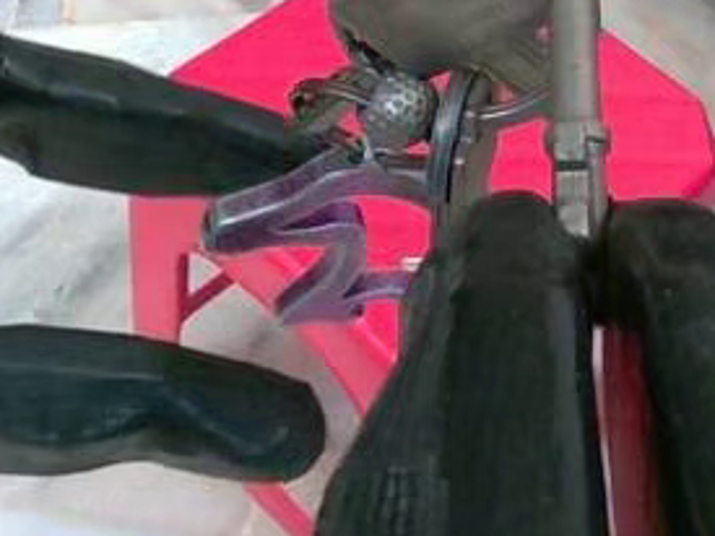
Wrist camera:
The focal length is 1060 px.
quick check: point (x=630, y=274) or point (x=297, y=188) closer to cam? -> Point (x=630, y=274) sits closer.
quick check: point (x=113, y=355) or point (x=417, y=63) closer to cam? -> Point (x=417, y=63) sits closer.
quick check: point (x=61, y=162) or point (x=679, y=217) closer to cam? -> Point (x=679, y=217) sits closer.
